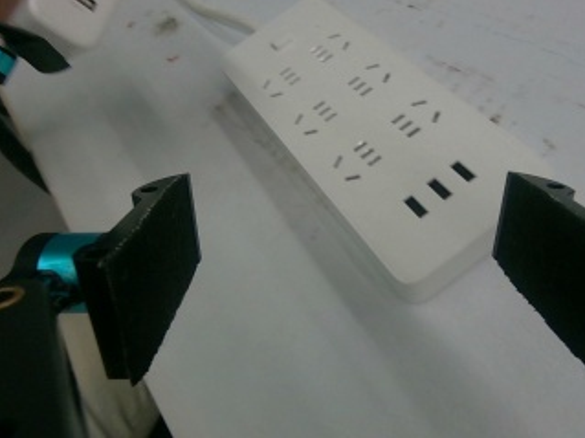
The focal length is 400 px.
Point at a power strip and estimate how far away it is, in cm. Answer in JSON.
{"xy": [376, 136], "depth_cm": 21.1}
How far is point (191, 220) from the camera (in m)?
0.111
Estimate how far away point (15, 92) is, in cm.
41.1
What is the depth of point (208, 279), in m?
0.236
